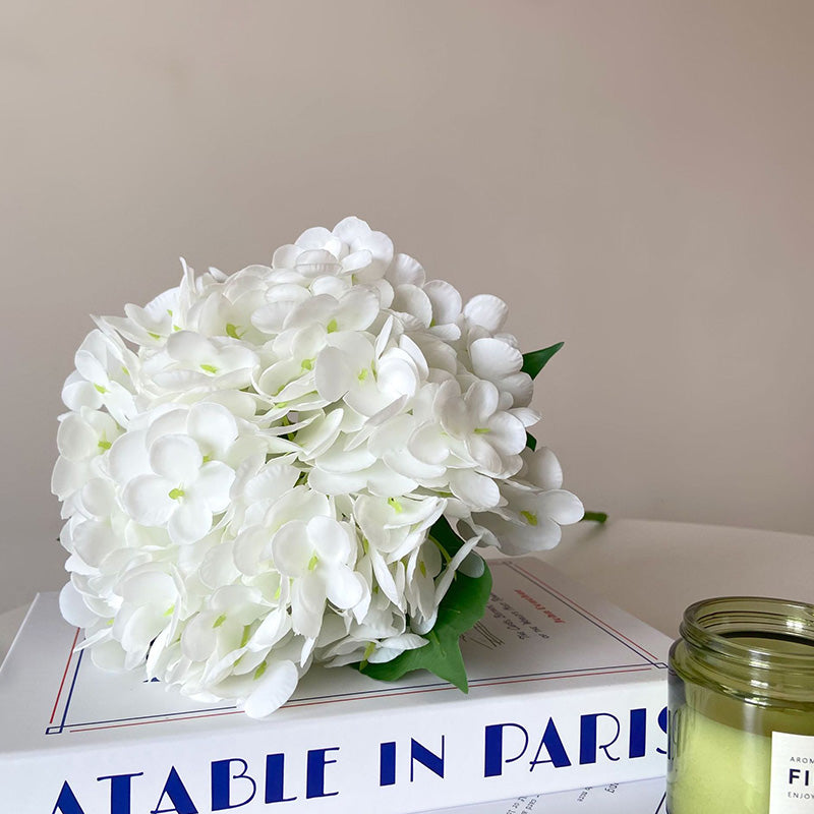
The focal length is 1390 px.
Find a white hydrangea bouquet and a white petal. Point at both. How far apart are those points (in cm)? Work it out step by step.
White hydrangea bouquet: at (296, 470), depth: about 47.8 cm
White petal: at (307, 605), depth: about 46.9 cm
Gap across the image: about 4.5 cm
Depth gap = 47.8 - 46.9 = 0.9 cm
Straight-line distance = sqrt(gap across the image^2 + depth gap^2) = sqrt(4.5^2 + 0.9^2) = 4.6 cm
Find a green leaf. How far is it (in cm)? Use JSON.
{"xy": [443, 633], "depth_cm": 49.6}
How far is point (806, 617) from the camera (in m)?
0.486
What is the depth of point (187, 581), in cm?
48.5
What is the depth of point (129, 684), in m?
0.520
